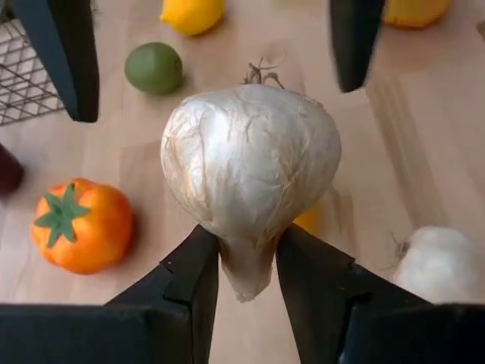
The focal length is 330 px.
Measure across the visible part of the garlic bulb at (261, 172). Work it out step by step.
Real size ≈ 4.1 cm
Edge pixels: (193, 215), (335, 127)
Apparent size = √((335 − 193)² + (215 − 127)²) = 167 px
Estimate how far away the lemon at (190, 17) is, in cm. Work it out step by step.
Real size ≈ 6.3 cm
Edge pixels: (160, 17), (220, 17)
Apparent size = 220 − 160 = 60 px
Distance from the camera = focal length × real size / apparent size = 330 × 6.3 / 60 = 34.6 cm
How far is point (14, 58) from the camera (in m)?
0.45
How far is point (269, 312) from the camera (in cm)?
23.3
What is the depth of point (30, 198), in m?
0.35
